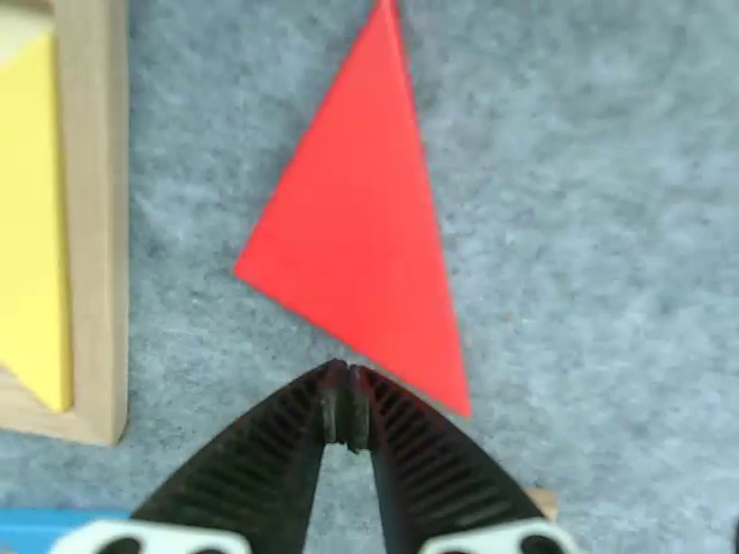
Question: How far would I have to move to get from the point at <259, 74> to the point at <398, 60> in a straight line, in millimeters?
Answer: roughly 31 millimeters

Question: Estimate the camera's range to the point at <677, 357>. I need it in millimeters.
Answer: I'd say 136 millimeters.

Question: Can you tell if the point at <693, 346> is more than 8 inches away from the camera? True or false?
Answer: false

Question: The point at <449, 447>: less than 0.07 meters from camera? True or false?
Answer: false

